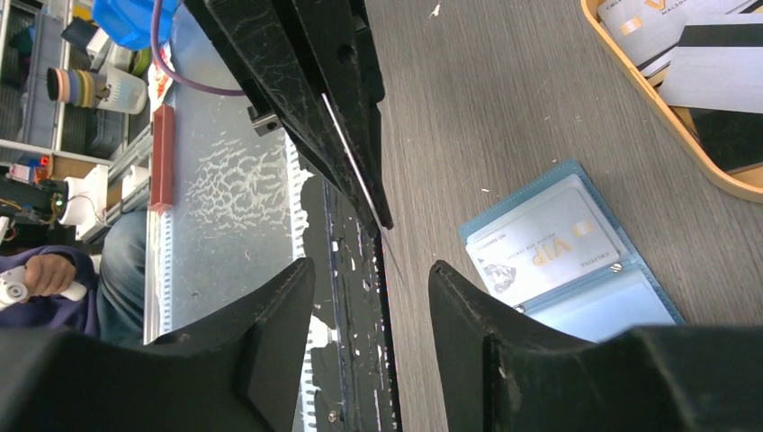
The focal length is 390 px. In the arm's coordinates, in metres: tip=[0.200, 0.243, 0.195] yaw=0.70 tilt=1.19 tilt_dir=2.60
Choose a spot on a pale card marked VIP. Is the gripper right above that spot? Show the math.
Pale card marked VIP: pixel (540, 248)
Where the gripper would land: (518, 282)
Error right in the image ≈ 0.018 m
Error up in the image ≈ 0.023 m
Image right, in the arm's axes = (cos(yaw), sin(yaw)) = (cos(0.70), sin(0.70)) = (0.765, 0.644)
Image up, in the arm's axes = (-sin(yaw), cos(yaw)) = (-0.644, 0.765)
Move = error right * image right + error up * image up = 0.018 * (0.765, 0.644) + 0.023 * (-0.644, 0.765) = (-0.001, 0.029) m
Goal = tip + move = (0.200, 0.243) + (-0.001, 0.029) = (0.199, 0.272) m
Length of the move = sqrt((-0.001)^2 + 0.029^2) = 0.029 m
Lined up (within 0.02 m)? 0.029 >= 0.02, so no
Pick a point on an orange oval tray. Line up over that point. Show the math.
Orange oval tray: pixel (651, 90)
Where the gripper would land: (518, 282)
Error right in the image ≈ 0.095 m
Error up in the image ≈ 0.103 m
Image right, in the arm's axes = (cos(yaw), sin(yaw)) = (cos(0.70), sin(0.70)) = (0.765, 0.644)
Image up, in the arm's axes = (-sin(yaw), cos(yaw)) = (-0.644, 0.765)
Move = error right * image right + error up * image up = 0.095 * (0.765, 0.644) + 0.103 * (-0.644, 0.765) = (0.006, 0.140) m
Goal = tip + move = (0.200, 0.243) + (0.006, 0.140) = (0.206, 0.383) m
Length of the move = sqrt(0.006^2 + 0.140^2) = 0.140 m
Lined up before moving (within 0.02 m)? 0.140 >= 0.02, so no
